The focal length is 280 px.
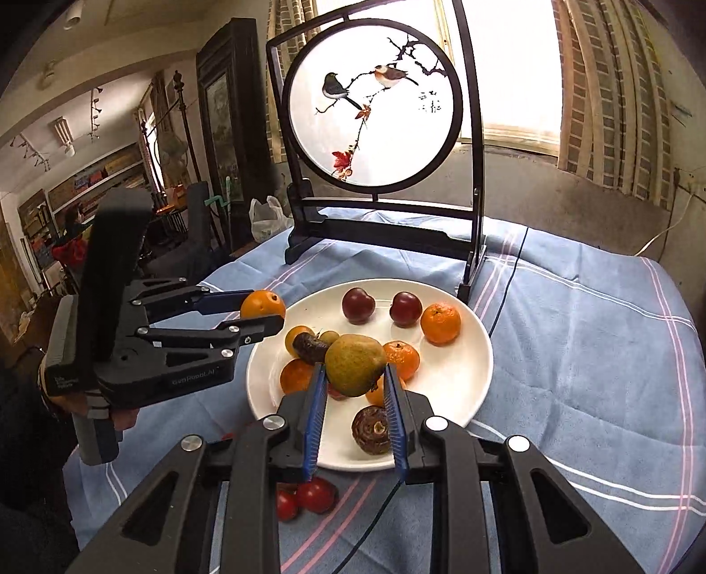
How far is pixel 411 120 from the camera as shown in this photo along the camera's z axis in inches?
13.29

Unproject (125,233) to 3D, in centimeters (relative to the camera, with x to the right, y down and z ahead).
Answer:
(-9.8, -2.5, 8.7)

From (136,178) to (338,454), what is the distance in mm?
5251

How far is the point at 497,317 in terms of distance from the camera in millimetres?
324

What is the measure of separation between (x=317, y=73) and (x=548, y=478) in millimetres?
509

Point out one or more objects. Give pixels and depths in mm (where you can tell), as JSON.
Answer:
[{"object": "black cable", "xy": [356, 546]}, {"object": "white plate", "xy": [461, 382], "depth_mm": 242}, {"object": "orange", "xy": [263, 304], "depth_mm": 209}, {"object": "yellow-green fruit", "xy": [354, 364], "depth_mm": 109}]

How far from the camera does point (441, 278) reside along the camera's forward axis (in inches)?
16.49

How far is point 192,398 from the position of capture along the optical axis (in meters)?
0.28

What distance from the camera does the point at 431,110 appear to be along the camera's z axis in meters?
0.32

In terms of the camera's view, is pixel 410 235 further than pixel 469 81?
Yes

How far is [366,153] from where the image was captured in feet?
1.31

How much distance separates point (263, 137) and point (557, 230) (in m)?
1.56

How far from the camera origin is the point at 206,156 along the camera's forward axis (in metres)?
1.65

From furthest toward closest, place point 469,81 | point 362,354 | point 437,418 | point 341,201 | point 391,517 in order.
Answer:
point 341,201, point 469,81, point 391,517, point 362,354, point 437,418

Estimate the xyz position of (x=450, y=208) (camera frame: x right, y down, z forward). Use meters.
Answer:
(0.141, -0.116, 0.371)

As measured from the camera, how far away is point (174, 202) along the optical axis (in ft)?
8.16

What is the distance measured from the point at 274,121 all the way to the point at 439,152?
39.86 inches

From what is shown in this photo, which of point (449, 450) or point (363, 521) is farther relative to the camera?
point (363, 521)
